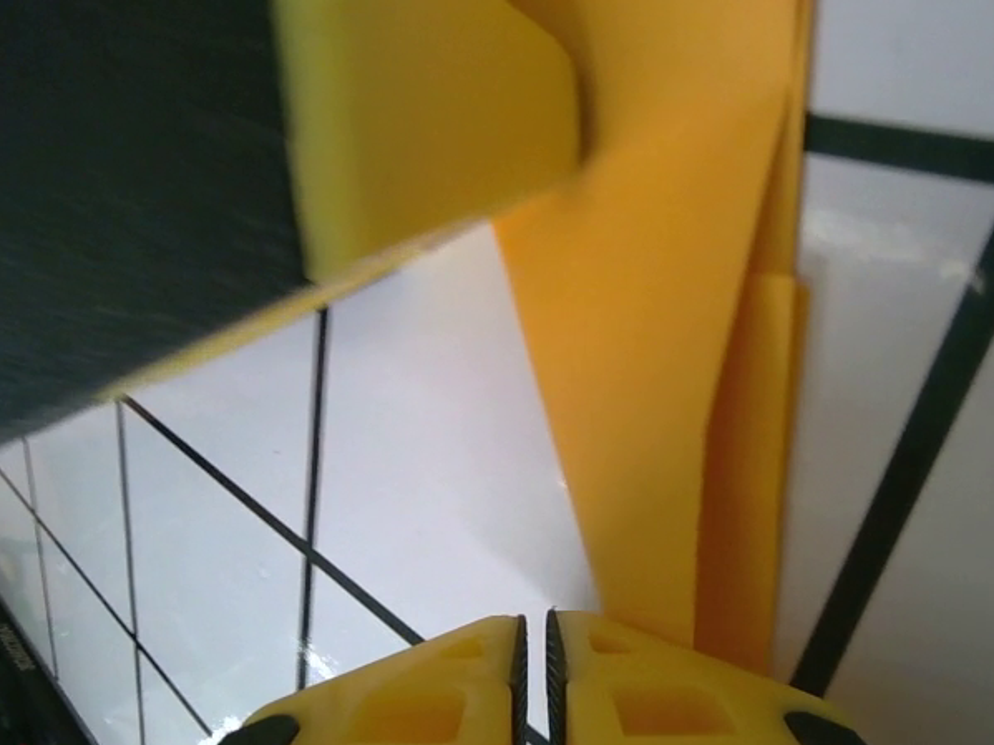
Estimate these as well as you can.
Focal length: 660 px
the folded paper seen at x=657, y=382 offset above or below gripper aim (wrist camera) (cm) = 4 up
